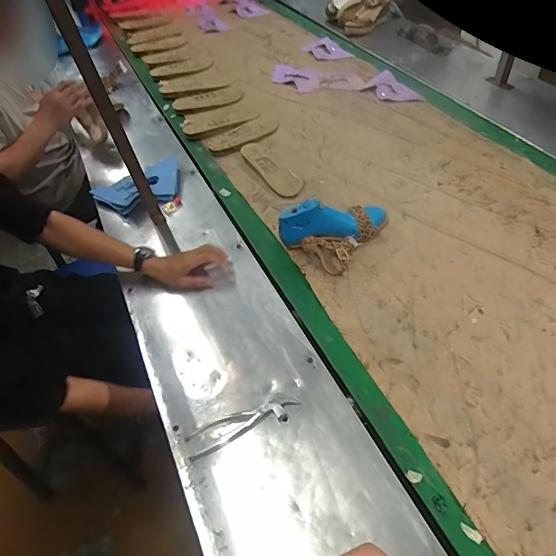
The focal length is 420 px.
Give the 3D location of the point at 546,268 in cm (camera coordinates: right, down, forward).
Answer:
(53.6, -1.8, 82.9)

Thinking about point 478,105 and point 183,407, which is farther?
point 478,105

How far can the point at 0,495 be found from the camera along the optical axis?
4.549 ft

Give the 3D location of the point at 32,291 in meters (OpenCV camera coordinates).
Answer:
(-0.647, 0.035, 1.093)

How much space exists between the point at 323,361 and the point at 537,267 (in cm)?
47.7

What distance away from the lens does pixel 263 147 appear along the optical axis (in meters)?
1.207

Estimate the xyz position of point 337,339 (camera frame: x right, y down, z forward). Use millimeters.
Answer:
(113, 117, 791)

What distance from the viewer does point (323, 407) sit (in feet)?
2.304

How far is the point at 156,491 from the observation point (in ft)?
4.465

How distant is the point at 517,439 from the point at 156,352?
640 mm

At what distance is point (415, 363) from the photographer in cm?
74.2

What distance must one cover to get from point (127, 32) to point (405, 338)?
178.3 cm

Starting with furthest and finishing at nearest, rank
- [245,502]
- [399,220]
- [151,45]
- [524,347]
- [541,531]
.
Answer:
[151,45]
[399,220]
[245,502]
[524,347]
[541,531]

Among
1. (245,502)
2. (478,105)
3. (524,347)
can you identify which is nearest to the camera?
(524,347)

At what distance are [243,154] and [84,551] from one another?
4.358 feet

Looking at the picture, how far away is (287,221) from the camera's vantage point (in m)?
0.892

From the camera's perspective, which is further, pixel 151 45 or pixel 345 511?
pixel 151 45

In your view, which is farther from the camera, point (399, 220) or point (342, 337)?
point (399, 220)

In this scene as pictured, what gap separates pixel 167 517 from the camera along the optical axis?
128.5cm

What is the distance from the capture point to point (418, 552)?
0.560m

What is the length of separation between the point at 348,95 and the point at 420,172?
46.7 centimetres

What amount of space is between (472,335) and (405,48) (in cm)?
127.7

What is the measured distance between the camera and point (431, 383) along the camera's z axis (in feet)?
2.346
